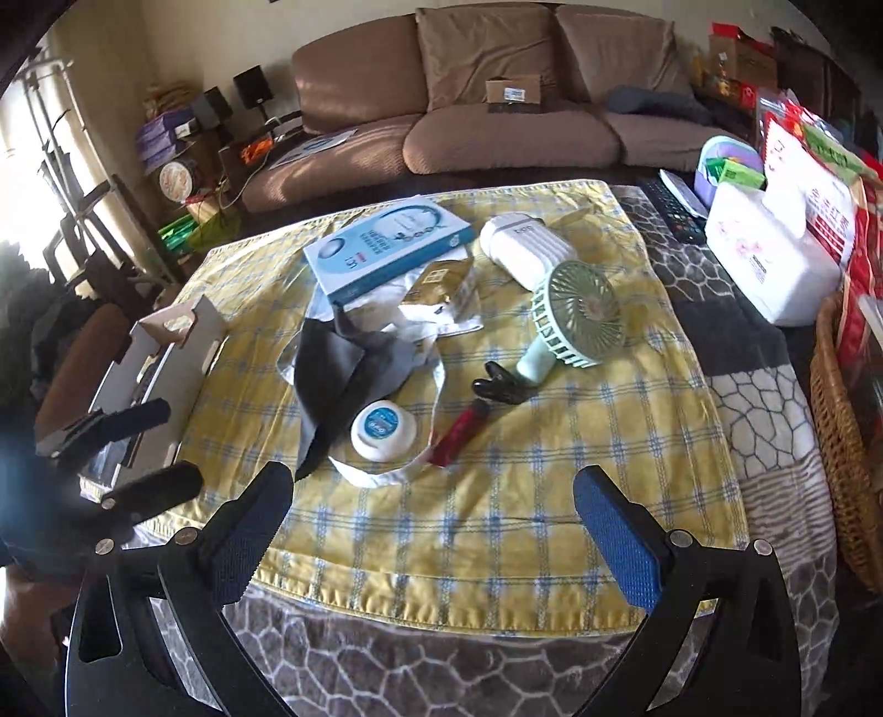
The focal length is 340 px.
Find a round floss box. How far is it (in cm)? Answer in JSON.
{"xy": [384, 429], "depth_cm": 23.7}
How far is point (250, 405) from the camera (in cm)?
29.2
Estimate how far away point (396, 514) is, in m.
0.208
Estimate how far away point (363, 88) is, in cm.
107.4
